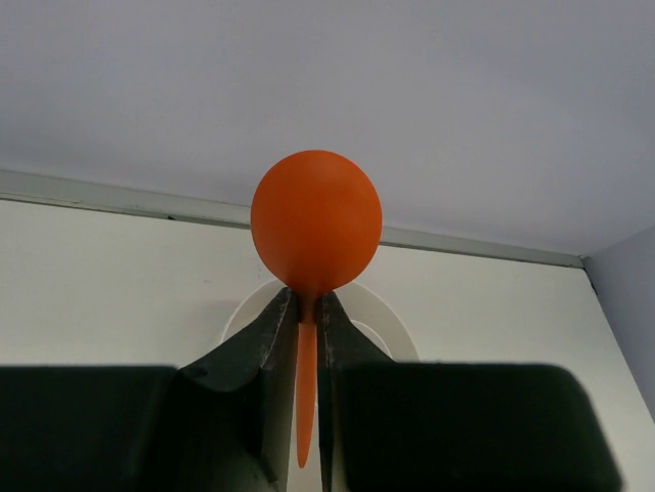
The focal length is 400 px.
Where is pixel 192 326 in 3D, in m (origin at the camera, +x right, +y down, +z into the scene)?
(-0.106, 0.060, 0.322)

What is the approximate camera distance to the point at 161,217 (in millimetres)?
366

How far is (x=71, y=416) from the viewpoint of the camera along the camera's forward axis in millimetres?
31

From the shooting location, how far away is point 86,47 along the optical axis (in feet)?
0.807

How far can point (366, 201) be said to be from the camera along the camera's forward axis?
0.120 m

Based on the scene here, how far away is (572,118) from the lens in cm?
35.8

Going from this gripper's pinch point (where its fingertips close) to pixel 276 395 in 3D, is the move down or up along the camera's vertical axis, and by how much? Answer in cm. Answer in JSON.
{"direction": "down", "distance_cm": 1.8}

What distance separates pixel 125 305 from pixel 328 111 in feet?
0.721

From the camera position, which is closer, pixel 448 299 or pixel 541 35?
pixel 541 35

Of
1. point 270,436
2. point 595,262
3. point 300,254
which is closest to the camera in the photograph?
point 270,436

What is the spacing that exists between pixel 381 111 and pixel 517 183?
21.2 cm

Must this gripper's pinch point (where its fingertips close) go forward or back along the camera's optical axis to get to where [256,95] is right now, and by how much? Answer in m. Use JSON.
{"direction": "forward", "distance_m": 0.147}

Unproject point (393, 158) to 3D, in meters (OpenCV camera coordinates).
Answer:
(0.066, -0.089, 0.380)

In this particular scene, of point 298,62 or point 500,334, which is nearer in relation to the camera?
point 298,62

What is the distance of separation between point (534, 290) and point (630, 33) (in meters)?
0.338

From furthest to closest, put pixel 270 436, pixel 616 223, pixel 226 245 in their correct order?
pixel 616 223, pixel 226 245, pixel 270 436

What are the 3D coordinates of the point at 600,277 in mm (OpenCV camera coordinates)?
(451, 40, 645)

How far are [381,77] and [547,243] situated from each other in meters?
0.441

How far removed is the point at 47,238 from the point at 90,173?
7.2cm

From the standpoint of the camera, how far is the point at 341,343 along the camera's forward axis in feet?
0.300

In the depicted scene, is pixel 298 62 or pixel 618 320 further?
pixel 618 320

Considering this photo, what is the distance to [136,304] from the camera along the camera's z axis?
1.022 ft

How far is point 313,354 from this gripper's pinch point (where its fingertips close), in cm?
2.3

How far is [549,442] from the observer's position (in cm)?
3.0

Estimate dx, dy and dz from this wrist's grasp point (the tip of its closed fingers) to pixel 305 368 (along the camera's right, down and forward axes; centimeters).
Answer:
(-0.2, 3.0, 1.2)

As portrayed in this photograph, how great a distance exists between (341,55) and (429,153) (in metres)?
0.144

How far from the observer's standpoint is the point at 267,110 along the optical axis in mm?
310
